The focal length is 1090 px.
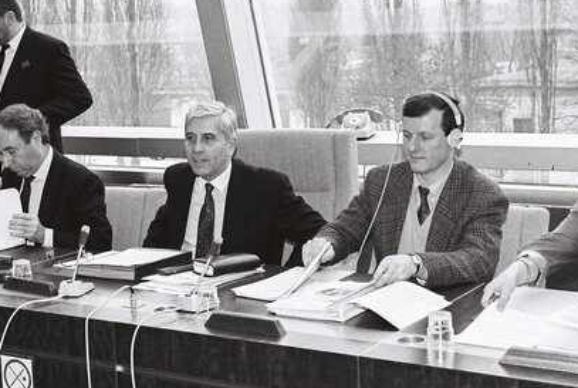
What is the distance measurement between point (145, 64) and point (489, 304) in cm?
320

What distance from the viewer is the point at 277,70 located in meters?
5.09

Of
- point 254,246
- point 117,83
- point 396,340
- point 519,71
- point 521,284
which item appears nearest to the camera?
point 396,340

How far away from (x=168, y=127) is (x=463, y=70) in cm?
155

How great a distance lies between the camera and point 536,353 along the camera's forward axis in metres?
2.11

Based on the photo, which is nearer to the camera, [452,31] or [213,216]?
[213,216]

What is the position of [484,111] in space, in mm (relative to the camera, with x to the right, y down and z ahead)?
(831, -352, 4741)

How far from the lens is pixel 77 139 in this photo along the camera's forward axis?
529 centimetres

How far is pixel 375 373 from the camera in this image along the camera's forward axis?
2197 mm

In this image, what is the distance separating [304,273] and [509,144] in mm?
1818

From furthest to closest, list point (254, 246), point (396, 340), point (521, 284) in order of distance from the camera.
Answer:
point (254, 246) → point (521, 284) → point (396, 340)

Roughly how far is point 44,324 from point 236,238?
978 millimetres

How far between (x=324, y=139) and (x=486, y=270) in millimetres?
986

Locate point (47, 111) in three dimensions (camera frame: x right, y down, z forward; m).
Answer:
(-1.01, -0.34, 4.52)

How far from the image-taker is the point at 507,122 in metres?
4.72

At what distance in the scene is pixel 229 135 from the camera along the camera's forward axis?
351 centimetres

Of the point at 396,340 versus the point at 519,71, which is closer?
the point at 396,340

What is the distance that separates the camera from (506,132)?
15.5 feet

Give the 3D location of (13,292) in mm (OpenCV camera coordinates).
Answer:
(-723, 258, 2831)

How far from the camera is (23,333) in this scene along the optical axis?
105 inches

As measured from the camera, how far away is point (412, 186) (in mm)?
3255

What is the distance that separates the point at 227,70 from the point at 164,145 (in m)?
0.47
